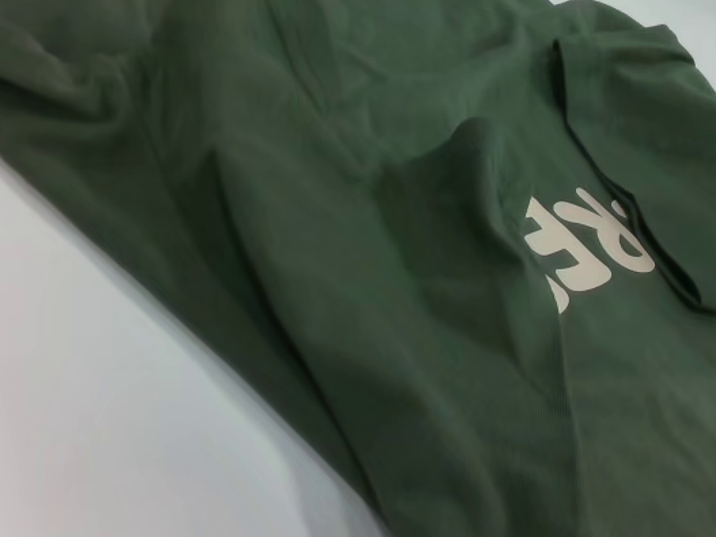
**Is pixel (156, 140) more than 20 centimeters from where the picture was taken? (yes/no)**
Yes

**Could you check if pixel (25, 472) is closer to the camera than 8 centimeters? (yes/no)**
No

**Length of the straight line joining pixel (220, 140) and pixel (156, 140)?**
2.3 centimeters

